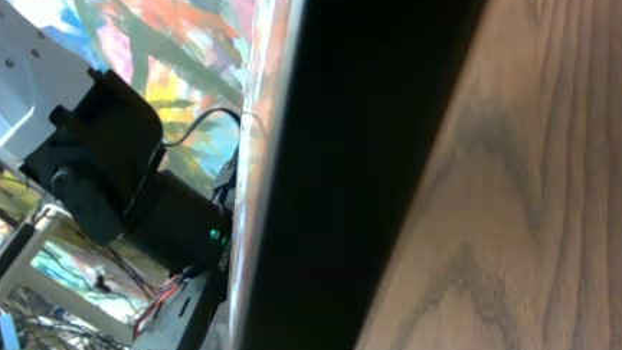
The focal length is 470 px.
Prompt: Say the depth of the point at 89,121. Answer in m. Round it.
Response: 0.28 meters.

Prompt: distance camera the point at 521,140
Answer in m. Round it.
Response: 0.24 meters.

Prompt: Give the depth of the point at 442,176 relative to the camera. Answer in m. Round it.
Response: 0.27 meters.

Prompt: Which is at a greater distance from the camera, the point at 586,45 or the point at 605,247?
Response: The point at 586,45.

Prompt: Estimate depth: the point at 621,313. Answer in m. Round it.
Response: 0.17 meters.

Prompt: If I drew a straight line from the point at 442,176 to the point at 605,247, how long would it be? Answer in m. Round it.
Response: 0.09 meters.

